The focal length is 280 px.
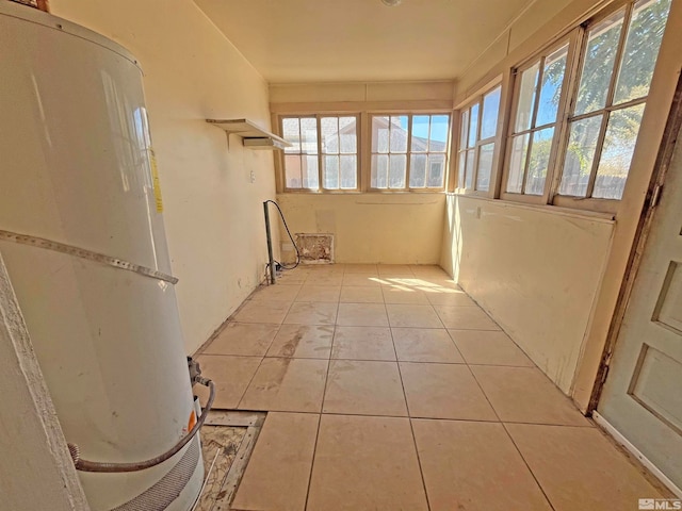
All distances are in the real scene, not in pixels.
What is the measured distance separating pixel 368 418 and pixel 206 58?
2751mm

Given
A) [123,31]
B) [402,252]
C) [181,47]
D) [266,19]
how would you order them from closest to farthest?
[123,31], [181,47], [266,19], [402,252]

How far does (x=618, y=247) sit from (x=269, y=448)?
1.89m

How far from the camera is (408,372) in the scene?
1831 mm

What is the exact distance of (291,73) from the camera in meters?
3.36

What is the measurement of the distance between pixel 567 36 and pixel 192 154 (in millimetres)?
2561

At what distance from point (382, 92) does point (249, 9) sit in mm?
2056

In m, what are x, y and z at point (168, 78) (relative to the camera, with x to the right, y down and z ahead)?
(-1.06, -1.09, 1.72)

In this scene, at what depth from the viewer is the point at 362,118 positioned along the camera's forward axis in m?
3.79

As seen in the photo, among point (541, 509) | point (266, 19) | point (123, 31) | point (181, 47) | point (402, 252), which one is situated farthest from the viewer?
point (402, 252)

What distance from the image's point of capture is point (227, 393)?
64.8 inches

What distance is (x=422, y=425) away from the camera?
4.69 feet

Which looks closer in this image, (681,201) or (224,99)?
(681,201)

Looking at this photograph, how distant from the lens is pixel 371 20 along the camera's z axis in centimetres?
220

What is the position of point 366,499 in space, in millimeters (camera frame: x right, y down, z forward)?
(98, 958, 1094)

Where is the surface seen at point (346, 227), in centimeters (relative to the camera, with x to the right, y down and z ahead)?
(9, -42, 414)

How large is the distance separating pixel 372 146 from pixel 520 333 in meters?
2.95

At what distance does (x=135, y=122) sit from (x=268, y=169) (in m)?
3.04

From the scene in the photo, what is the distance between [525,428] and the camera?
4.62 ft

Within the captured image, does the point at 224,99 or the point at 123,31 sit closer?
the point at 123,31

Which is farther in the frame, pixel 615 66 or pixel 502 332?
pixel 502 332

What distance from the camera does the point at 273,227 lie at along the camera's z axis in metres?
3.96

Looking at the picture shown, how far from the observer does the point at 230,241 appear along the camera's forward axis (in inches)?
103
